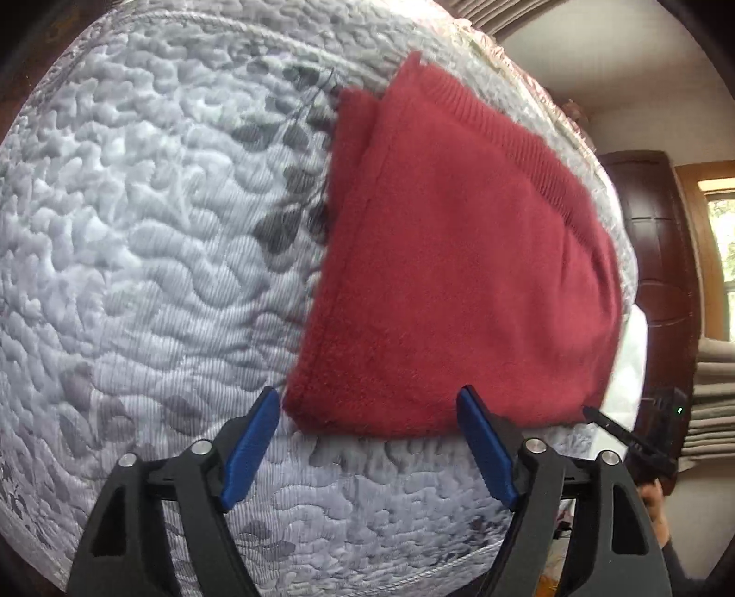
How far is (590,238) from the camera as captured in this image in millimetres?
283

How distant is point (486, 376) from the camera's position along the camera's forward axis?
0.202 meters

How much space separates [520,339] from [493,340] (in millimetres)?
39

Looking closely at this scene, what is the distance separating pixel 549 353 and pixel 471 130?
228 millimetres

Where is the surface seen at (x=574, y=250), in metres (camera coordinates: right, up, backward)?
(0.246, 0.061, -0.271)

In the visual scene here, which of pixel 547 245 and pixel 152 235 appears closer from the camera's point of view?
pixel 152 235

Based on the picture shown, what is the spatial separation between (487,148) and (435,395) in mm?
209

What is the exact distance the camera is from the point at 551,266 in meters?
0.242

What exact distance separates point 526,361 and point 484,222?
13.0 centimetres

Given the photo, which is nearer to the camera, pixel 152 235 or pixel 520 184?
pixel 152 235

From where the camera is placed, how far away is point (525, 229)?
0.225 m

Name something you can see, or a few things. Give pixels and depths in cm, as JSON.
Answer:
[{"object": "red sweater", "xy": [456, 258], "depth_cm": 19.0}, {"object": "bed", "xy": [150, 258], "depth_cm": 11.5}]

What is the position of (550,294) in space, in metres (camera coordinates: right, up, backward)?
(0.179, 0.006, -0.238)

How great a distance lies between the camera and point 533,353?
0.233 meters

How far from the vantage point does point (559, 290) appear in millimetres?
251

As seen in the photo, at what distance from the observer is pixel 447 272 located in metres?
0.186

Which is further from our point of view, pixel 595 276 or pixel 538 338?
pixel 595 276

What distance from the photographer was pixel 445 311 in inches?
7.22
